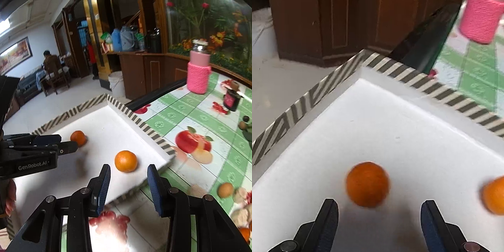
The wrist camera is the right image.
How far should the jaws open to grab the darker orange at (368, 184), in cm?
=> About 3.1 cm, judging by the image.
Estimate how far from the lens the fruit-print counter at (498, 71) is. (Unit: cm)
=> The camera is 31.4 cm from the fruit-print counter at (498, 71).
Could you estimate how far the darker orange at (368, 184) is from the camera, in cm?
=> 14.2 cm or so.
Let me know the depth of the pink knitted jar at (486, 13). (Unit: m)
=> The depth is 0.306 m.
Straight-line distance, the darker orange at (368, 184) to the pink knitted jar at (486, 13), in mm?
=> approx 384 mm
